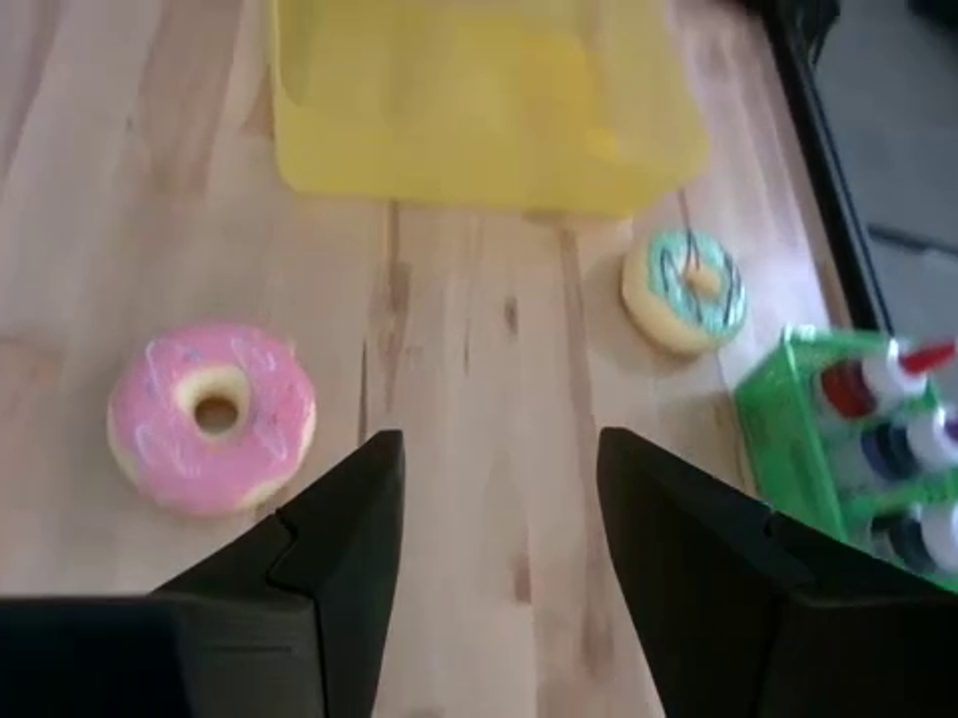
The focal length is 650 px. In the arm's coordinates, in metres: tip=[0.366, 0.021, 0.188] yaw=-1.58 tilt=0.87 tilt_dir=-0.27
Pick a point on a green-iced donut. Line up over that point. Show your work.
Green-iced donut: at (681, 278)
Spot straight below the gripper: (344, 595)
Gap right in the image ≈ 0.187 m
Gap up in the image ≈ 0.185 m
Image right, in the arm's axes = (cos(yaw), sin(yaw)) = (cos(-1.58), sin(-1.58)) = (-0.009, -1.000)
Image up, in the arm's axes = (-sin(yaw), cos(yaw)) = (1.000, -0.009)
Move = gap right × image right + gap up × image up = 0.187 × (-0.009, -1.000) + 0.185 × (1.000, -0.009) = (0.183, -0.189) m
Target = tip + move = (0.366, 0.021) + (0.183, -0.189) = (0.549, -0.168) m
Length of the move = √(0.183² + (-0.189)²) = 0.263 m
Lined up already (within 0.02 m)? 0.263 ≥ 0.02, so no
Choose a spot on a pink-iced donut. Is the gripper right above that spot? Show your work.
Pink-iced donut: at (210, 411)
Spot straight below the gripper: (344, 595)
Gap right in the image ≈ -0.066 m
Gap up in the image ≈ 0.070 m
Image right, in the arm's axes = (cos(yaw), sin(yaw)) = (cos(-1.58), sin(-1.58)) = (-0.009, -1.000)
Image up, in the arm's axes = (-sin(yaw), cos(yaw)) = (1.000, -0.009)
Move = gap right × image right + gap up × image up = -0.066 × (-0.009, -1.000) + 0.070 × (1.000, -0.009) = (0.071, 0.065) m
Target = tip + move = (0.366, 0.021) + (0.071, 0.065) = (0.437, 0.086) m
Length of the move = √(0.071² + 0.065²) = 0.096 m
Lined up (within 0.02 m)? 0.096 ≥ 0.02, so no
